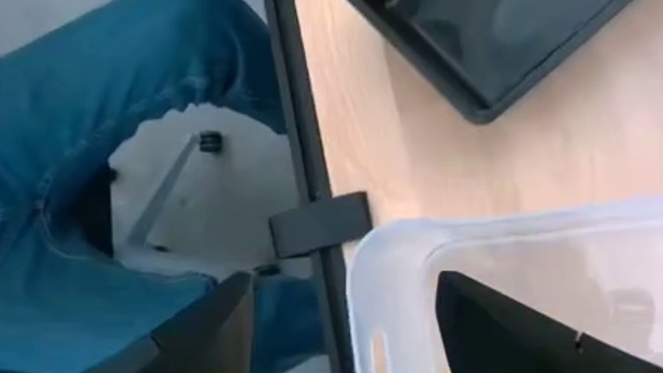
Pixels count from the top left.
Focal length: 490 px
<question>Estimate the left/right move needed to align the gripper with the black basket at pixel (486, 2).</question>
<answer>8.7 cm to the right</answer>
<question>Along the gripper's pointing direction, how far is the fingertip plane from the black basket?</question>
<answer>roughly 17.7 cm</answer>
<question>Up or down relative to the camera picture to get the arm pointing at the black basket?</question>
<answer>up</answer>
